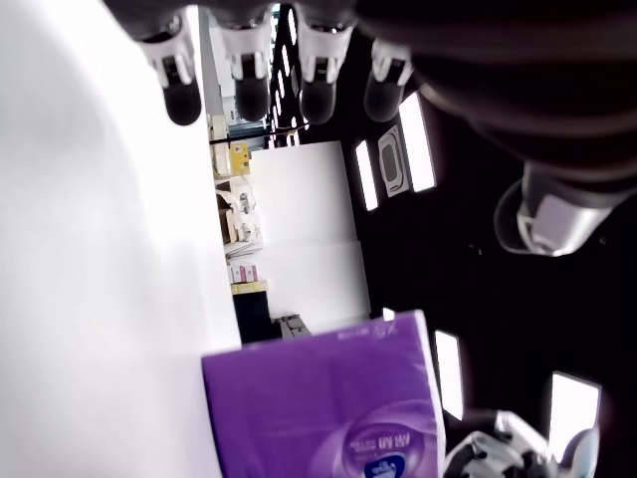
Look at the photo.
[request] Check whether the distance from the camera to the spot at 42,208 is below 20 centimeters.
[reply] yes
[request] Estimate depth: the spot at 41,223.
[reply] 7.1 centimeters
[request] What's the camera's distance to the spot at 59,234?
[reply] 8.0 centimeters
[request] Give the 3D distance separating the spot at 41,223 and the spot at 49,252.
[reply] 0.7 centimeters
[request] Under 3.4 centimeters from the camera, the spot at 49,252?
[reply] no
[request] Say how far the spot at 59,234 is from the spot at 42,208.
[reply] 0.9 centimeters
